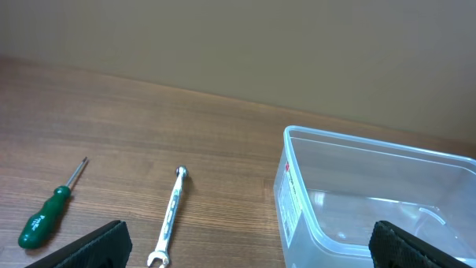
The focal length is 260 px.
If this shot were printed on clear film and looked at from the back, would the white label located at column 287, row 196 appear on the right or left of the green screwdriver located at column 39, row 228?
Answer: Left.
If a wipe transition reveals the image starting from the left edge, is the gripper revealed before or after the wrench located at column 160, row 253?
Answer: After.
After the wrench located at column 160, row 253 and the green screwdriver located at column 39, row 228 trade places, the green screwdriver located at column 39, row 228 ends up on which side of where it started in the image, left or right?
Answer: Right.
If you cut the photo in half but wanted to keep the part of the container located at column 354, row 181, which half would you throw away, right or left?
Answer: Left.
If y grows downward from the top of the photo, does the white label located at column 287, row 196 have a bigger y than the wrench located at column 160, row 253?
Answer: No.
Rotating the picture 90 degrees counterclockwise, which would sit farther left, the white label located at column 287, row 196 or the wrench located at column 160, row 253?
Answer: The white label.
